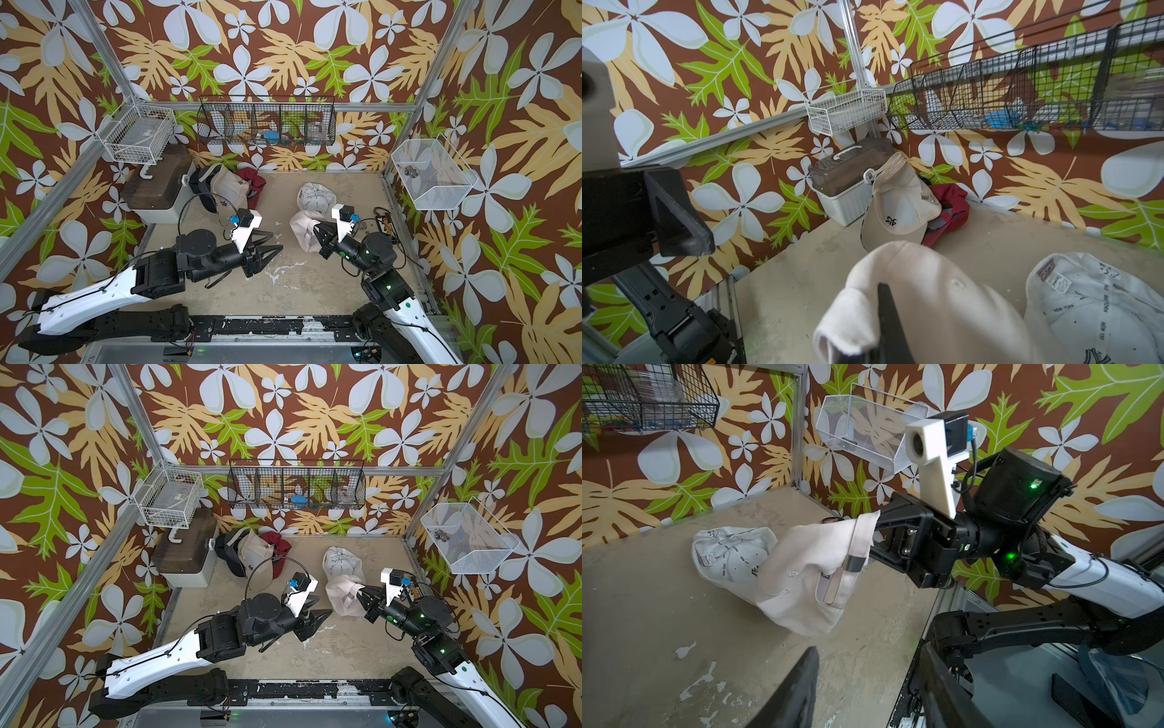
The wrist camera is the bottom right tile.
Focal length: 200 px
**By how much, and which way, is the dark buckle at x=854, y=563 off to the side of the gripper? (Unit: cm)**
1.5 cm to the left

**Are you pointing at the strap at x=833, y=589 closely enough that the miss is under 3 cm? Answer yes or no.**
no

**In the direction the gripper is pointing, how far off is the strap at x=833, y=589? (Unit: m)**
0.090 m

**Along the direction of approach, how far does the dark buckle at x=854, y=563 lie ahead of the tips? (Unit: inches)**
3.6 in

